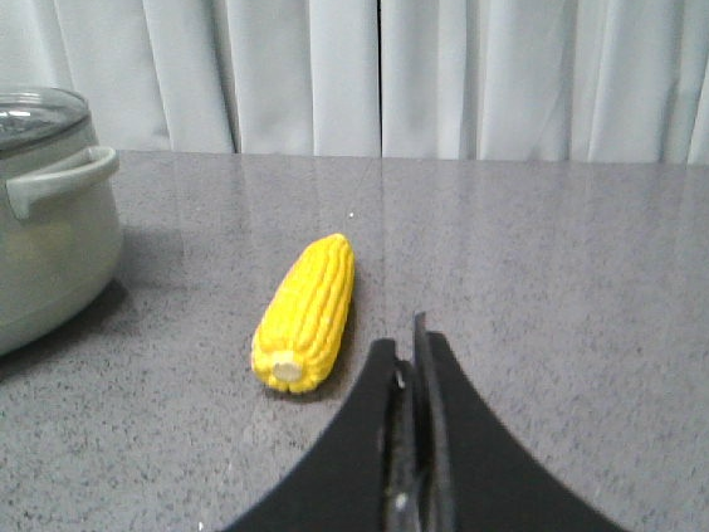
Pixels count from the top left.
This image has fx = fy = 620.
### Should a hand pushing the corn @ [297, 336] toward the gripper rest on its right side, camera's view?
no

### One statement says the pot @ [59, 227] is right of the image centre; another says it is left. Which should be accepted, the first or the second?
the second

